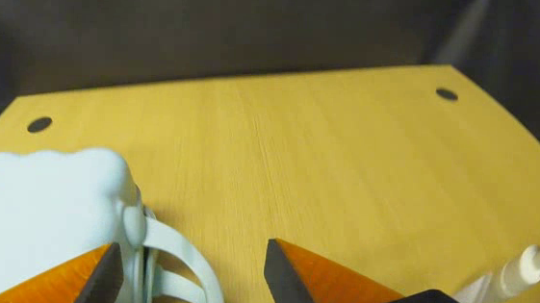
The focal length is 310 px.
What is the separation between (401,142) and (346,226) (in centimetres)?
21.9

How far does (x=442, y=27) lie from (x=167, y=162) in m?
0.643

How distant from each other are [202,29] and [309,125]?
26.4 centimetres

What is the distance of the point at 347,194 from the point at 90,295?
0.369 metres

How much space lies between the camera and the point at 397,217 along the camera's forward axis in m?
0.388

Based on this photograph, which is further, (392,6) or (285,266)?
(392,6)

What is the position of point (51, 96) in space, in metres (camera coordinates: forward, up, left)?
(0.567, 0.137, 0.497)

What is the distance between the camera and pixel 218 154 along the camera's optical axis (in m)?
0.468

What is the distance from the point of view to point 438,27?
55.4 cm

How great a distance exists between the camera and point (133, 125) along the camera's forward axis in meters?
0.507

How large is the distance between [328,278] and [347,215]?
0.934ft

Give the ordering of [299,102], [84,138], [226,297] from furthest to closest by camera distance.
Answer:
[299,102] > [84,138] > [226,297]

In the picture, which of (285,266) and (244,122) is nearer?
(285,266)

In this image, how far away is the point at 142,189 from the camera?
0.402m

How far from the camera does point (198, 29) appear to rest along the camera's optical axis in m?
0.479

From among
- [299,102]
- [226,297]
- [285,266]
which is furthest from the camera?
[299,102]

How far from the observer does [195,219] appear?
1.221ft

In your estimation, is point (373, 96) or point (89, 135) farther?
point (373, 96)

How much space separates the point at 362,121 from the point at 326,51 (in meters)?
0.167

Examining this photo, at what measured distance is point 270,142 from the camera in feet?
1.624

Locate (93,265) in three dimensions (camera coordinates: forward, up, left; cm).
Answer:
(11.0, -6.0, 7.2)

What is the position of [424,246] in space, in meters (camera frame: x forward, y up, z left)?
(0.350, -0.141, -0.208)

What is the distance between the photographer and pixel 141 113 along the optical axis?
53.7 cm
